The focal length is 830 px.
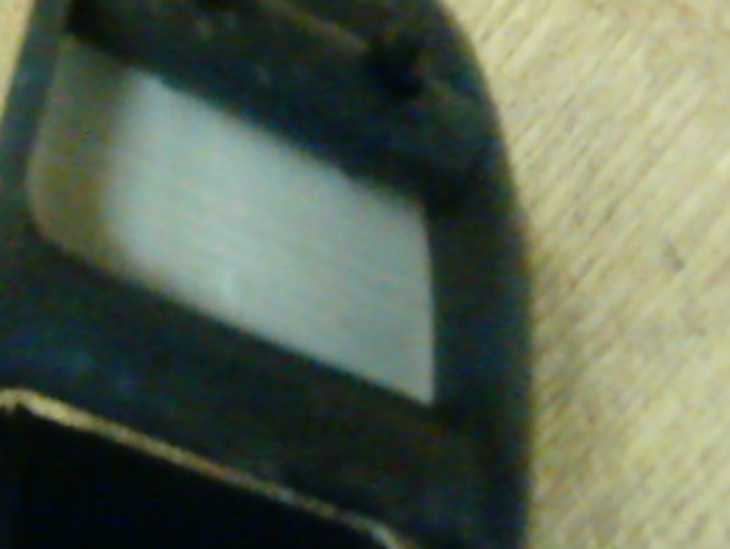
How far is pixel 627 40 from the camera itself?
11.9cm

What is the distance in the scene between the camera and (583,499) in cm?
11.9

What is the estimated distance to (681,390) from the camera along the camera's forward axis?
11.4 centimetres

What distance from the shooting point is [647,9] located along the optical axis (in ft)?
0.39

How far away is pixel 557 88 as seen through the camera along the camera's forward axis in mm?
123

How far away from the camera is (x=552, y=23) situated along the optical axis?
0.12 metres

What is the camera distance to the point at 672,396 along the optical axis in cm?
11.4
